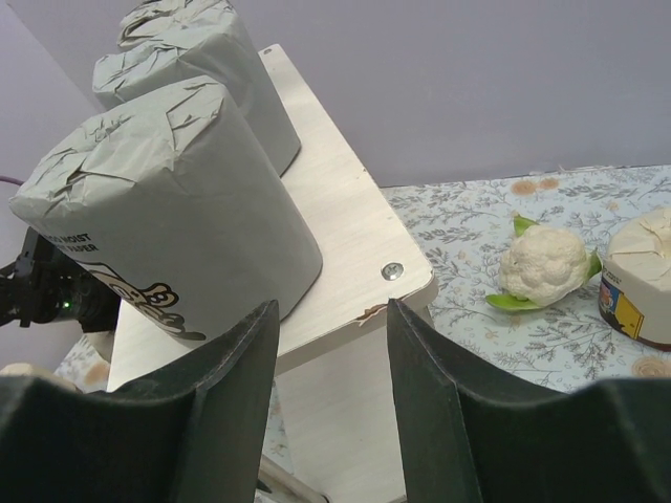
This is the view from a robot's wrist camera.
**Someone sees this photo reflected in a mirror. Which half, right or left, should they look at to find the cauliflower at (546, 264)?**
left

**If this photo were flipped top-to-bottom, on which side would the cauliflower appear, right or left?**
right

